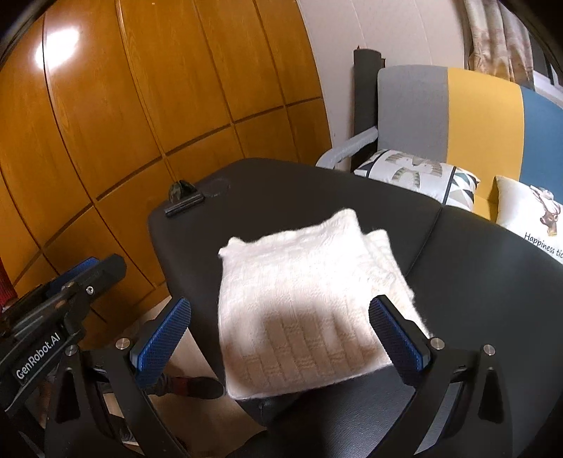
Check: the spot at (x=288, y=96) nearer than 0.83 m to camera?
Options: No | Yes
No

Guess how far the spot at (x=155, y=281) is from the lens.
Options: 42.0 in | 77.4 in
42.0 in

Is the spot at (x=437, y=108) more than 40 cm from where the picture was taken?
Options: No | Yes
Yes

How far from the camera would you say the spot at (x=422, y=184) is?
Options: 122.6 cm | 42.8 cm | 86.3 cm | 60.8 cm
60.8 cm

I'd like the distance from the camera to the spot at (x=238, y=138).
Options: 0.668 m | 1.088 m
1.088 m

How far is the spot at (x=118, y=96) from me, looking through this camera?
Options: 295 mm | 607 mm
607 mm

